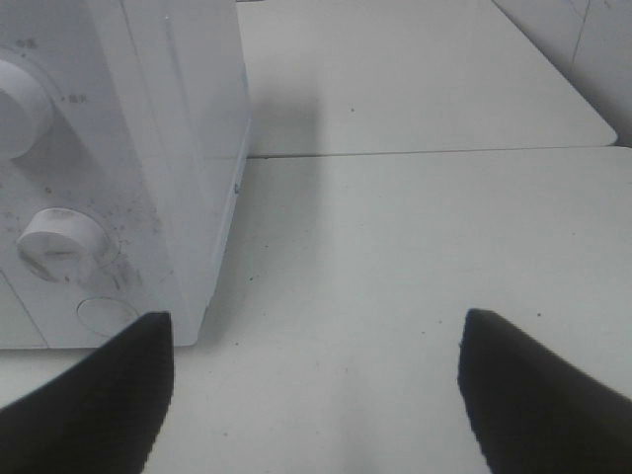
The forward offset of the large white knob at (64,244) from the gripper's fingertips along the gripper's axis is eleven centimetres.
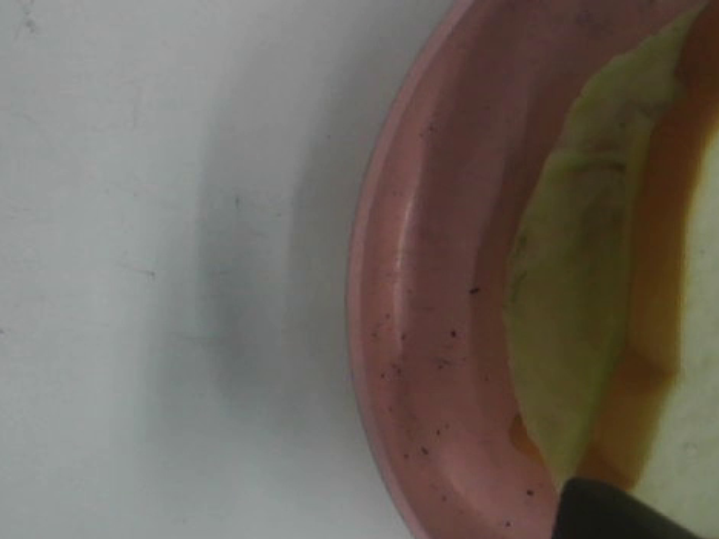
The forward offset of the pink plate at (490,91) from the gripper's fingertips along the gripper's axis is ten centimetres.
